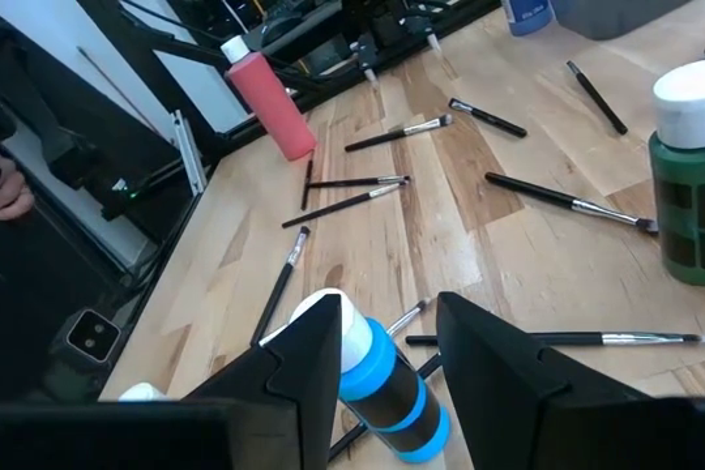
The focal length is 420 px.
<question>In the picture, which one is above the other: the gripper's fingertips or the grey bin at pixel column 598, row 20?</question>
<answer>In the picture, the grey bin at pixel column 598, row 20 is above the gripper's fingertips.</answer>
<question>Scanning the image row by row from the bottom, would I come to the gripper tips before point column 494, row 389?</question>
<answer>No.</answer>
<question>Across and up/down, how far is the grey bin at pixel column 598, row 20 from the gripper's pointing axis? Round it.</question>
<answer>Go 22 cm to the right and 11 cm up.</answer>
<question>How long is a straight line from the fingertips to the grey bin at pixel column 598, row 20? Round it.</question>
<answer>43 cm in a straight line.</answer>
